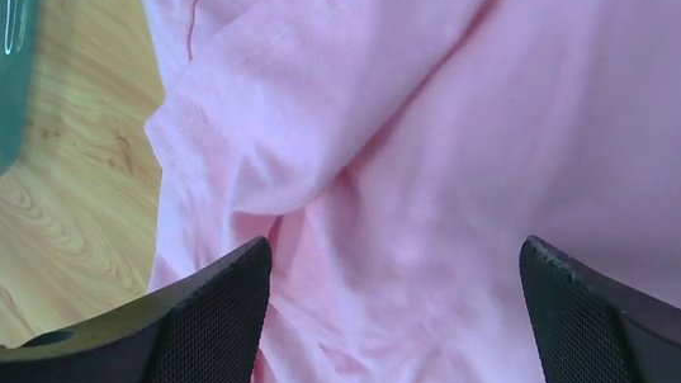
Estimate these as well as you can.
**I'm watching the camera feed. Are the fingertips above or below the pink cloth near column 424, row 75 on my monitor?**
Below

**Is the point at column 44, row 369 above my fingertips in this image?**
No

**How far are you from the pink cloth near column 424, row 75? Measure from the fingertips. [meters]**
About 0.064 meters

